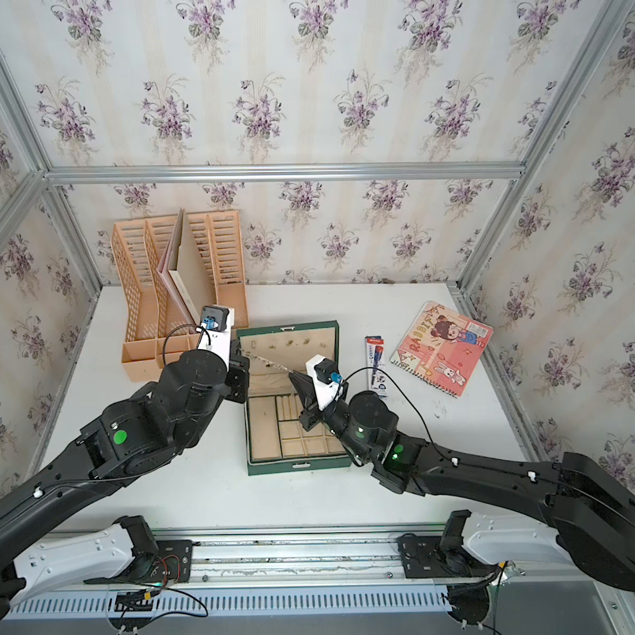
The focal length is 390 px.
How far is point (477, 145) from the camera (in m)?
0.947
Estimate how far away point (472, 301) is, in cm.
125.6
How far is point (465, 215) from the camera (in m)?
1.098
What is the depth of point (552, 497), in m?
0.445
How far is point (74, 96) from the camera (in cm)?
84.8
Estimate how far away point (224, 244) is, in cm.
110.7
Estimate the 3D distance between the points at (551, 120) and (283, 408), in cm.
89.1
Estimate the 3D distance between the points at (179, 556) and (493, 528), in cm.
55.7
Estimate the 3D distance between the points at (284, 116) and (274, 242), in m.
0.356
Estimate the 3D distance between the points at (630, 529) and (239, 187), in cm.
97.2
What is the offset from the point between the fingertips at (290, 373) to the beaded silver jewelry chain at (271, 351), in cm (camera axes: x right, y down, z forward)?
-3.6, -3.4, 13.2
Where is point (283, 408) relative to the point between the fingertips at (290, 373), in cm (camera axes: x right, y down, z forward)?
-0.9, 10.2, 14.8
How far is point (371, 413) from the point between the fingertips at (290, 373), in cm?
20.8
